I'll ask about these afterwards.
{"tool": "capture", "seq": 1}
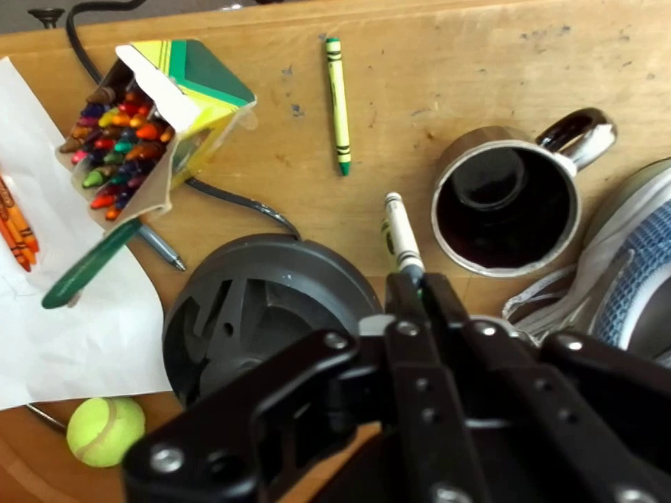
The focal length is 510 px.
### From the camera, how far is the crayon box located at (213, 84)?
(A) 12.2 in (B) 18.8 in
(A) 12.2 in

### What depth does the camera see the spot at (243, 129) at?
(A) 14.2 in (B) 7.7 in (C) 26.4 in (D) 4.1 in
(A) 14.2 in

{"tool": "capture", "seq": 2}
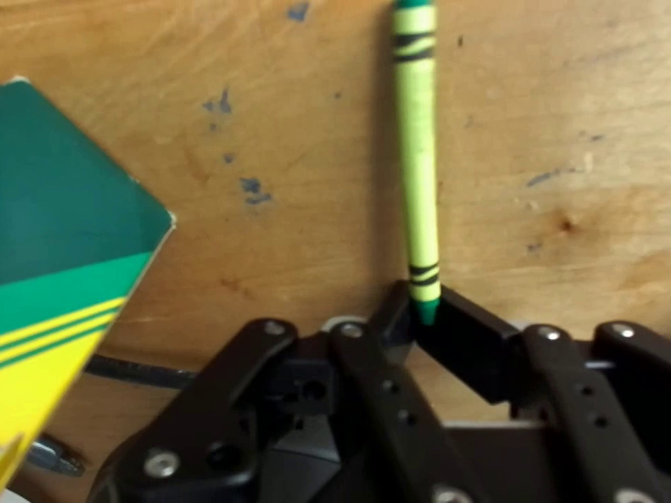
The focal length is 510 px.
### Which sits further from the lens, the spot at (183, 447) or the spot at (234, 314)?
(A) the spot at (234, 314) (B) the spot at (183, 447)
(A) the spot at (234, 314)

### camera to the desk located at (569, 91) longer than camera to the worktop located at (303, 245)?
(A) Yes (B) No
(B) No

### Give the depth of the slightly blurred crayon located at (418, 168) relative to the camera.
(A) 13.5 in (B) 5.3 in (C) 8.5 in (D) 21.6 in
(B) 5.3 in

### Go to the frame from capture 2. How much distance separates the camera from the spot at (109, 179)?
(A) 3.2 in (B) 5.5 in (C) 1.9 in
(B) 5.5 in

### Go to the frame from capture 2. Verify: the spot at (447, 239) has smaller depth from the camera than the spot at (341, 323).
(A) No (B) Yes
(A) No

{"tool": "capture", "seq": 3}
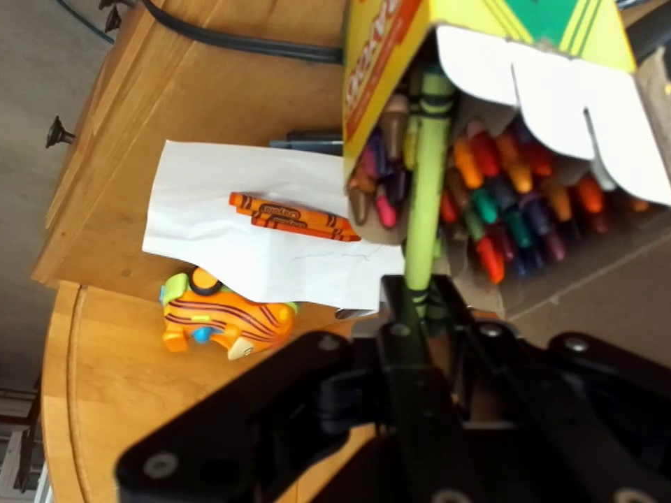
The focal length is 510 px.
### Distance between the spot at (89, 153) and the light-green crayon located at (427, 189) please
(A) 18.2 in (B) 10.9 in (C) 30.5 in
(B) 10.9 in

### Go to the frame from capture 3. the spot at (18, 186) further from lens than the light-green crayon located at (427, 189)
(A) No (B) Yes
(B) Yes

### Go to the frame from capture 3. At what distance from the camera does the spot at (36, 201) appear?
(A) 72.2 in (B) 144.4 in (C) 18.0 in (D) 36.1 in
(A) 72.2 in

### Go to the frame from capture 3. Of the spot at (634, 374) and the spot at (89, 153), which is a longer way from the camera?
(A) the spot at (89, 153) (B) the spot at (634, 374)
(A) the spot at (89, 153)

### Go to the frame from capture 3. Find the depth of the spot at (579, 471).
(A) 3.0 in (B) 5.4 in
(A) 3.0 in

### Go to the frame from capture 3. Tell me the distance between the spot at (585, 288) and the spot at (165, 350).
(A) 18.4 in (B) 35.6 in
(A) 18.4 in

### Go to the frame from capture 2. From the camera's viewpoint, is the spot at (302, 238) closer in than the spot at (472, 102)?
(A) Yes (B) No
(B) No

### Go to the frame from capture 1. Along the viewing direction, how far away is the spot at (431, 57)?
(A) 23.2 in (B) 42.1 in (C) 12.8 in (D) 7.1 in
(C) 12.8 in

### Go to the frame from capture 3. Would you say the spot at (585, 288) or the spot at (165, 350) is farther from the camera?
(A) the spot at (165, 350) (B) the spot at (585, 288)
(A) the spot at (165, 350)

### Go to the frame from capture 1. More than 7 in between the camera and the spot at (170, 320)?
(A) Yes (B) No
(A) Yes

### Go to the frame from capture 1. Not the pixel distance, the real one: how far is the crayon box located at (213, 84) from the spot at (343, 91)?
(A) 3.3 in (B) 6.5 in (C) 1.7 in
(A) 3.3 in

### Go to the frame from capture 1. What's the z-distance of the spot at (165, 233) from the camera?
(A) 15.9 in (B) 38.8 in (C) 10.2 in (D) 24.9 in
(A) 15.9 in

